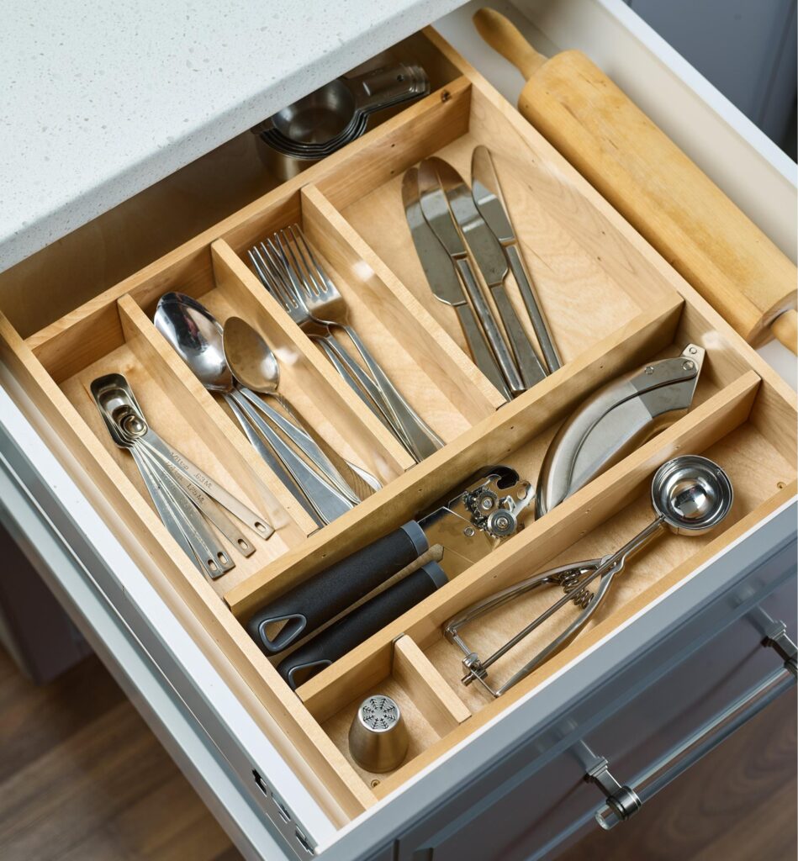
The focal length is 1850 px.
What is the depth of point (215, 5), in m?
1.210
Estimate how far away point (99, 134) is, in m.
1.173
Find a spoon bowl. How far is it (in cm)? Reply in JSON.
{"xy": [194, 339], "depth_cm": 124.7}
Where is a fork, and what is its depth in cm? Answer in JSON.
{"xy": [337, 318], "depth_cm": 127.8}
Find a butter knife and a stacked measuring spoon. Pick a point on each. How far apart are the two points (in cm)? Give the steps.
Butter knife: at (463, 265), depth ≈ 129.2 cm
Stacked measuring spoon: at (177, 484), depth ≈ 121.0 cm
Gap across the image ≈ 24.2 cm
Depth gap = 129.2 - 121.0 = 8.2 cm
Total distance = sqrt(gap across the image^2 + depth gap^2) = sqrt(24.2^2 + 8.2^2) = 25.6 cm
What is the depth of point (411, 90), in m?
1.325
